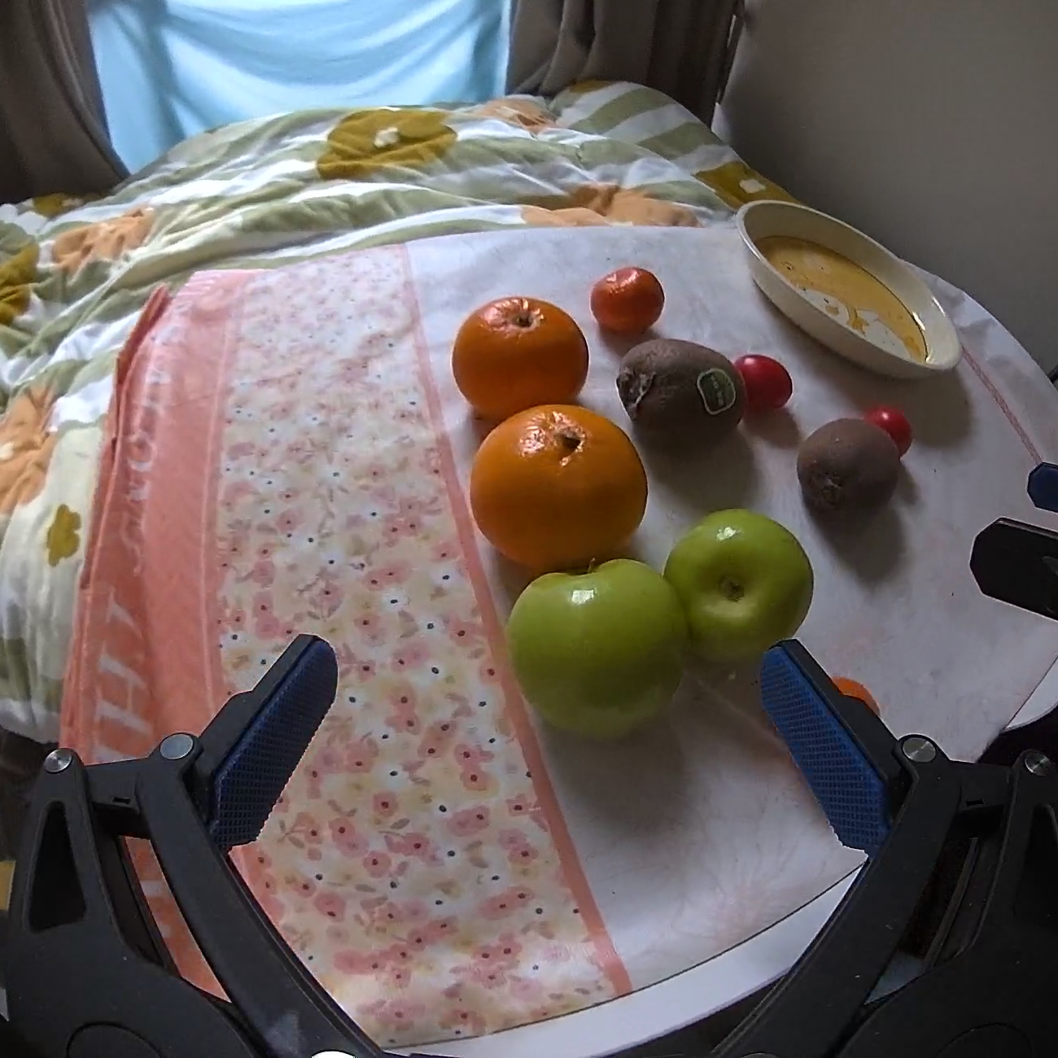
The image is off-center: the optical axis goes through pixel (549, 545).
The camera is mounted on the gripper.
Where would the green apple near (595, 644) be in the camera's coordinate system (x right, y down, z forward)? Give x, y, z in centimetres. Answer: (1.2, 3.9, 12.7)
